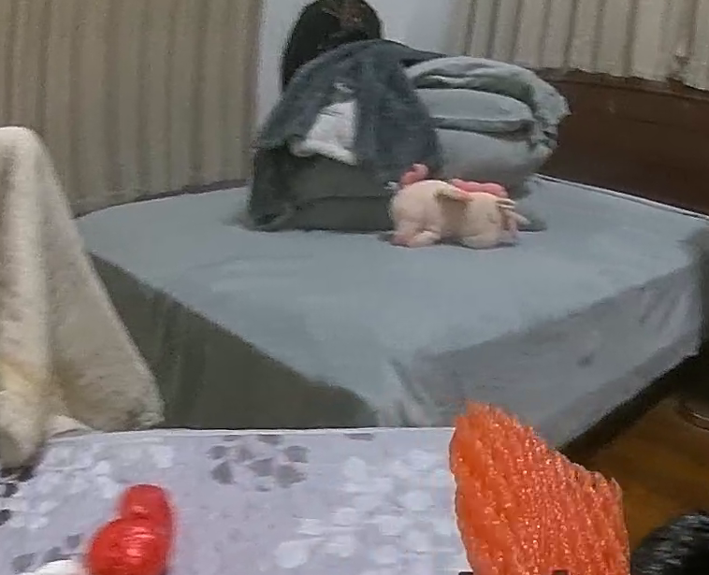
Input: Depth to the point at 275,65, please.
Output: 282.9 cm, roughly.
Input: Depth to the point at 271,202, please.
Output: 157.7 cm, roughly.
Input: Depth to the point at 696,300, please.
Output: 144.6 cm, roughly.
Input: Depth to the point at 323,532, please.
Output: 36.8 cm, roughly.
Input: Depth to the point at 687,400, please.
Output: 146.1 cm, roughly.
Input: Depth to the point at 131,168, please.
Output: 245.2 cm, roughly.
